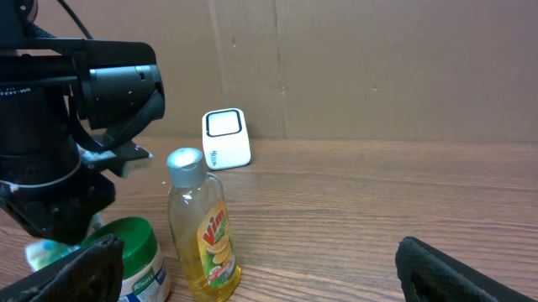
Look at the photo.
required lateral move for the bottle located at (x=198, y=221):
left
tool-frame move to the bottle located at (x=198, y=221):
left 6.0 cm, down 8.5 cm and forward 11.9 cm
